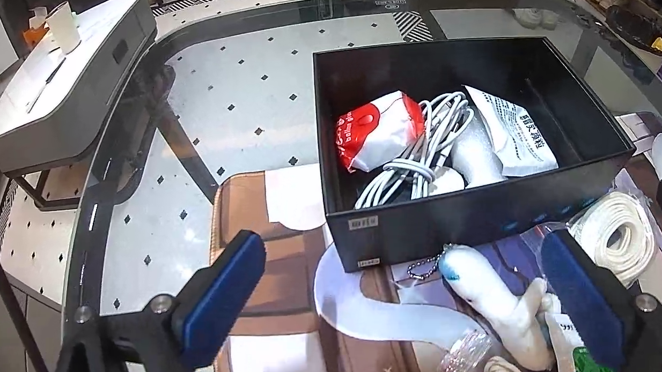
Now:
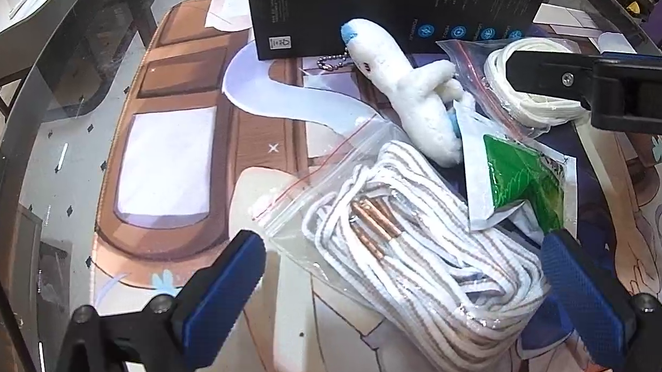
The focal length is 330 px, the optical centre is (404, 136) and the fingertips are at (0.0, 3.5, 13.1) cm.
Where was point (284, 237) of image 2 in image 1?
out of view
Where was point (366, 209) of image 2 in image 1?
out of view
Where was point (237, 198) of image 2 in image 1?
out of view
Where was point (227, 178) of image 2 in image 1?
out of view
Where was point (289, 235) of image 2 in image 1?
out of view
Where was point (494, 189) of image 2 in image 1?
out of view
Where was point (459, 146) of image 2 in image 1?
[553, 361]
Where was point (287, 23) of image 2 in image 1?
[377, 250]
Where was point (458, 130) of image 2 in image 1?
[551, 345]
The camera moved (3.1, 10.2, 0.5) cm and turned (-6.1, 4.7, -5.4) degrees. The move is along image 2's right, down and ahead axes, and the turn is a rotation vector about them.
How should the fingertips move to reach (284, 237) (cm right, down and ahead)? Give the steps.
Match in image 1: out of view, so can't triangulate
Depth ≈ 12.5 cm
Right of the camera ≈ -4.9 cm
Down from the camera ≈ 4.2 cm
From the fingertips = (right, down, depth) − fingertips = (-4.9, 4.2, 12.5) − (0.0, 3.5, 13.1) = (-4.9, 0.7, -0.6) cm
Between the fingers? maybe
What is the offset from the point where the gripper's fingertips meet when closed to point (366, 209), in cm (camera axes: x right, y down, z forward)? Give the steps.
Match in image 1: out of view, so can't triangulate
Depth ≈ 12.4 cm
Right of the camera = (x − centre x) × depth ÷ focal length = (366 − 404) × 12.4 ÷ 330 = -1.4 cm
Down from the camera = (y − centre y) × depth ÷ focal length = (209 − 136) × 12.4 ÷ 330 = 2.7 cm
From the fingertips = (right, down, depth) − fingertips = (-1.4, 2.7, 12.4) − (0.0, 3.5, 13.1) = (-1.4, -0.8, -0.7) cm
Between the fingers? yes
